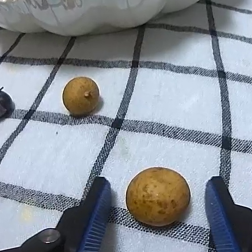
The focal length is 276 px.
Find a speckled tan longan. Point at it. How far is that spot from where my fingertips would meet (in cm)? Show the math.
Where the fingertips would meet: at (160, 185), depth ~ 12.9 cm
Speckled tan longan: at (158, 195), depth ~ 10.5 cm
Ahead = object depth - fingertip depth = 10.5 - 12.9 = -2.4 cm
Right of the fingertips ~ -0.1 cm
Down from the fingertips ~ -0.3 cm
Straight-line distance = sqrt(ahead**2 + right**2 + down**2) = sqrt((-2.4)**2 + (-0.1)**2 + (-0.3)**2) = 2.4 cm
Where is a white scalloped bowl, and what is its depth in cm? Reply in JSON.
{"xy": [108, 11], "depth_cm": 17.1}
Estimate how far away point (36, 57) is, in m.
0.205
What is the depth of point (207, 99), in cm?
16.7
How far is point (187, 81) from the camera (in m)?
0.179
